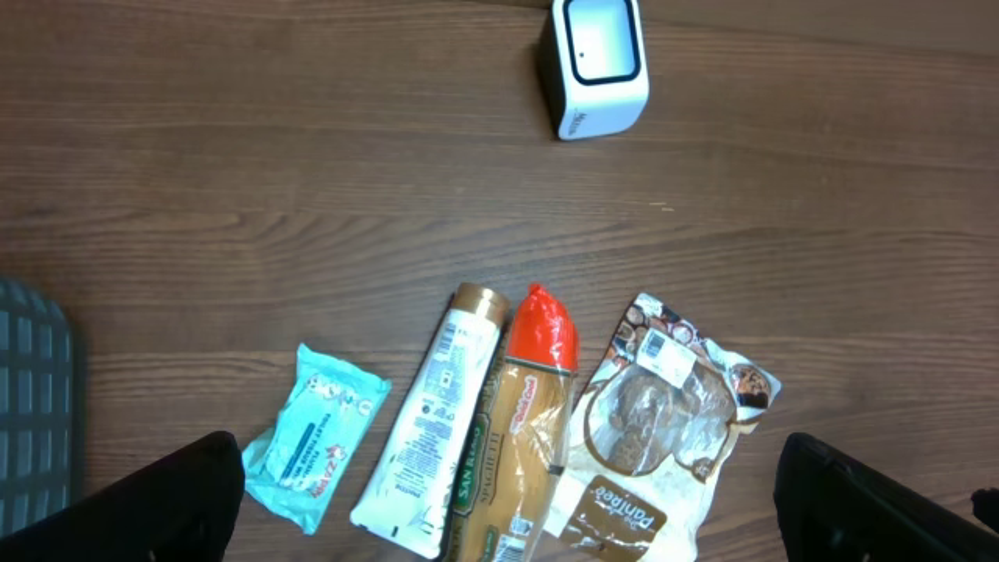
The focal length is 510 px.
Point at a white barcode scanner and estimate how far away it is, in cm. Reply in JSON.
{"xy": [598, 66], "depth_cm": 48.1}
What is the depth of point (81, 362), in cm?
39.9
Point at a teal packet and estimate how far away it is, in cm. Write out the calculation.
Location: (317, 437)
Edges: (270, 509), (346, 363)
Apparent size = √((346 - 270)² + (509 - 363)²) = 165 px
Real size ≈ 12.4 cm
Distance from the camera = focal length × real size / apparent size = 510 × 12.4 / 165 = 38.3 cm
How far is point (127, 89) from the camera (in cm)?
46.0
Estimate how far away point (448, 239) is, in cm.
48.2
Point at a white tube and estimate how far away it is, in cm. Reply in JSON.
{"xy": [434, 437], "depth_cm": 40.2}
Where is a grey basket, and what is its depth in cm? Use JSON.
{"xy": [31, 408], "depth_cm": 31.2}
